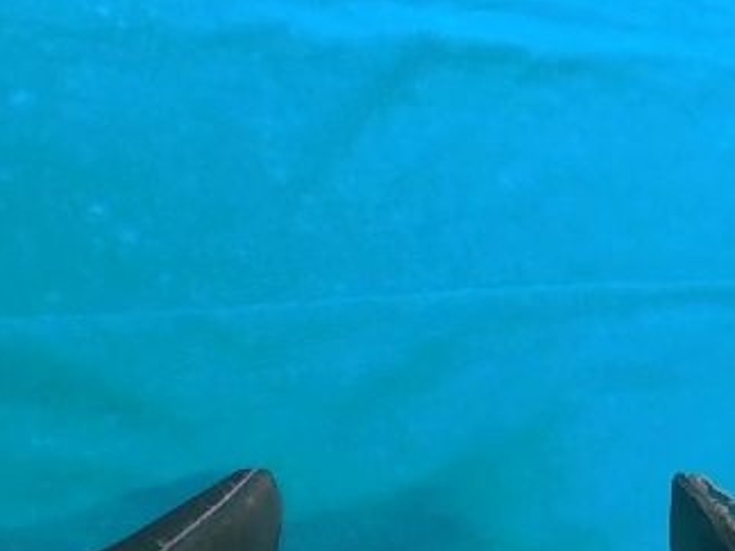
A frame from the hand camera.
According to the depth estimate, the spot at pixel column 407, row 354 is 7in from the camera.
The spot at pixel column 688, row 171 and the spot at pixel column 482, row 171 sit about 3in from each other.
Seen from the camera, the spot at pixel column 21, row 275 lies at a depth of 6in.
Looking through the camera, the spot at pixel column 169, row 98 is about 7in away.
